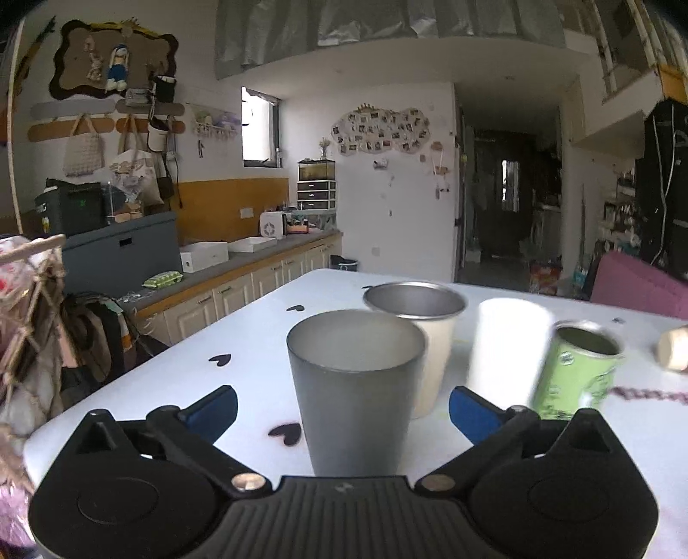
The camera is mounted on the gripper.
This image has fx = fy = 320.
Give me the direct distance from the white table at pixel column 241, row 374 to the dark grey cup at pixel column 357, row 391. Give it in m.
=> 0.22 meters
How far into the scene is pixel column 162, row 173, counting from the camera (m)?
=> 1.66 meters
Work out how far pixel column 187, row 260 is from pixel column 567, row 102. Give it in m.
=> 3.05 meters
